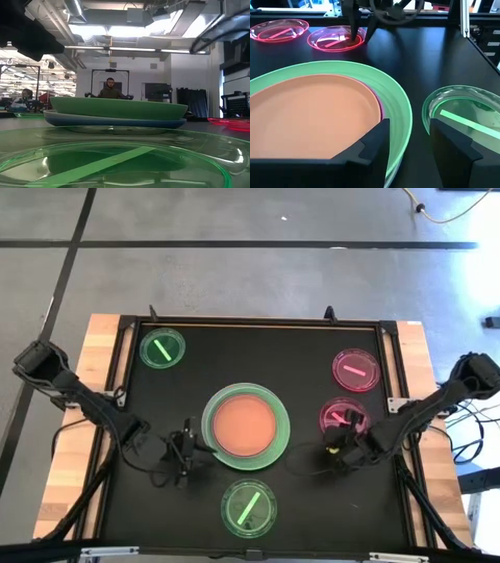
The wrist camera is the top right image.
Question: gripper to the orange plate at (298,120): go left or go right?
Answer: The answer is left.

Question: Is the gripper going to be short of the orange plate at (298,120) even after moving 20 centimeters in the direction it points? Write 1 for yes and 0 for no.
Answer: 0

